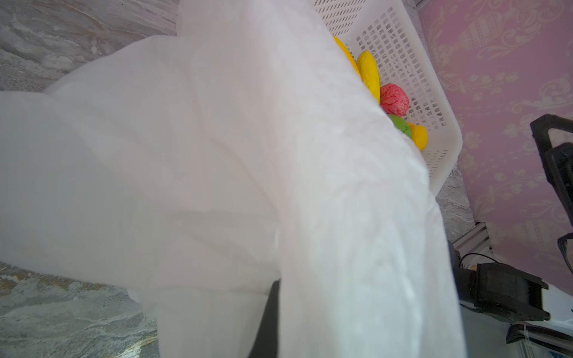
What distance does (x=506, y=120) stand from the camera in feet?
1.855

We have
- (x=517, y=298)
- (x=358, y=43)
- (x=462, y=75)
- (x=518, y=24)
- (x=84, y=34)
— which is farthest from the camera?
(x=462, y=75)

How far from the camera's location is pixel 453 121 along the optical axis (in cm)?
40.8

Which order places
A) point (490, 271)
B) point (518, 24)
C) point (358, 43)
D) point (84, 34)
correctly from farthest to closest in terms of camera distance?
point (518, 24) → point (358, 43) → point (490, 271) → point (84, 34)

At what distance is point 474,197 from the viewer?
65.0 centimetres

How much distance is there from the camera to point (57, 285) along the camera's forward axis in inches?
7.58

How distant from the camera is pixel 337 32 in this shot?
16.15 inches

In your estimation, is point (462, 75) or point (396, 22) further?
point (462, 75)

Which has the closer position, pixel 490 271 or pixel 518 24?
pixel 490 271

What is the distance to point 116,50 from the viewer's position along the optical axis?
24.7 cm

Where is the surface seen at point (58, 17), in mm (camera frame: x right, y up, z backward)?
(-254, 166, -225)

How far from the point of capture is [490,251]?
0.625 metres

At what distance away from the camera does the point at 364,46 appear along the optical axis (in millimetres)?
453

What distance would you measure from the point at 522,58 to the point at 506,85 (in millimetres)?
61

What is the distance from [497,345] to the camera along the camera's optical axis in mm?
547

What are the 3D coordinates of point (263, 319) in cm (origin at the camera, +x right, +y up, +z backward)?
(-0.7, -4.6, -6.9)

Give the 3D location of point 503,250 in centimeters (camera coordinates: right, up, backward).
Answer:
(66.8, -21.4, -61.2)

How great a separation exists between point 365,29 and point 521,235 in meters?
0.696

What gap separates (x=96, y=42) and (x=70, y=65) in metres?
0.039

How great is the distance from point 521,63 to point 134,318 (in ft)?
3.103

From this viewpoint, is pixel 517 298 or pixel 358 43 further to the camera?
pixel 358 43

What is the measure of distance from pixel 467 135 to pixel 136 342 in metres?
0.908

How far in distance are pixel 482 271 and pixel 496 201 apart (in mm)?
367
